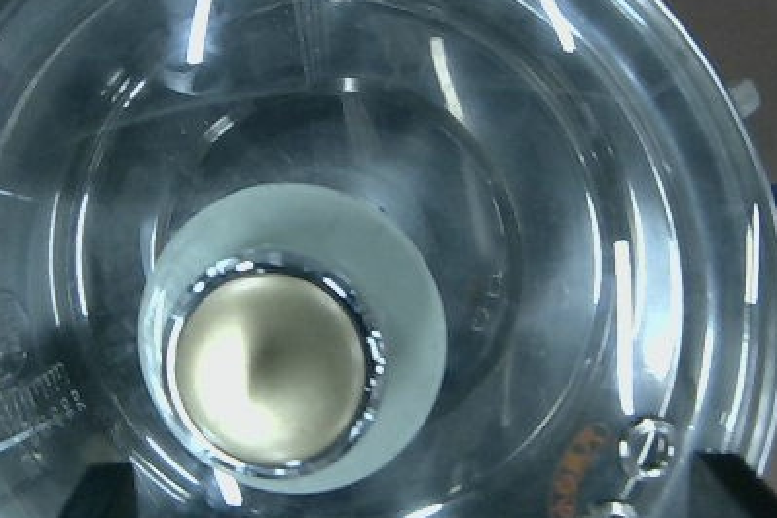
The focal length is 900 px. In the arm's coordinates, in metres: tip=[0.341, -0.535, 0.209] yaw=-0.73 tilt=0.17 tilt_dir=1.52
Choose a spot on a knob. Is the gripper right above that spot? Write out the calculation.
Knob: at (273, 370)
Where the gripper would land: (414, 426)
Gap right in the picture ≈ -0.026 m
Gap up in the picture ≈ 0.017 m
Picture right, in the arm's axes = (cos(yaw), sin(yaw)) = (cos(-0.73), sin(-0.73)) = (0.745, -0.667)
Picture up, in the arm's axes = (-sin(yaw), cos(yaw)) = (0.667, 0.745)
Move = gap right × picture right + gap up × picture up = -0.026 × (0.745, -0.667) + 0.017 × (0.667, 0.745) = (-0.008, 0.030) m
Target = tip + move = (0.341, -0.535) + (-0.008, 0.030) = (0.333, -0.505) m
Distance to move = √((-0.008)² + 0.030²) = 0.031 m
Lined up (within 0.02 m)? 0.031 ≥ 0.02, so no
